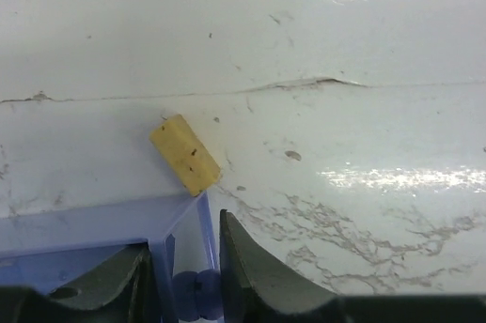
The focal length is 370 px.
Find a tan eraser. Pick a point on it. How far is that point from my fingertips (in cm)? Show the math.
Where the fingertips would meet: pixel (191, 222), depth: about 14.9 cm
Tan eraser: pixel (185, 168), depth: about 15.6 cm
Forward = object depth - fingertip depth = 15.6 - 14.9 = 0.7 cm
Right of the fingertips: about -0.2 cm
Down from the fingertips: about -2.2 cm
Total distance = sqrt(forward^2 + right^2 + down^2) = sqrt(0.7^2 + (-0.2)^2 + (-2.2)^2) = 2.3 cm
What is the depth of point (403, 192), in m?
0.160
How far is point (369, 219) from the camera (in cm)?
16.5
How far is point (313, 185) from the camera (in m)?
0.165
